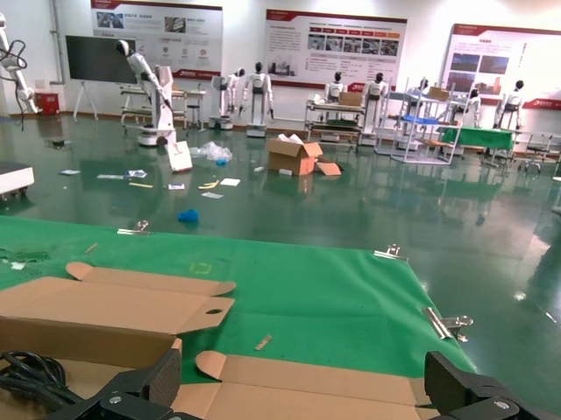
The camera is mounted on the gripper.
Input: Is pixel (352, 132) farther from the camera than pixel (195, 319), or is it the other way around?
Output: Pixel (352, 132).
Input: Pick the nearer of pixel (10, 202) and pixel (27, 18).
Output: Pixel (10, 202), it seems.
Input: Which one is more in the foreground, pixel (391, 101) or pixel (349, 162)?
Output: Pixel (349, 162) is the nearer one.
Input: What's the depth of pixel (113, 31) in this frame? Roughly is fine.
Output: Close to 6.4 m.
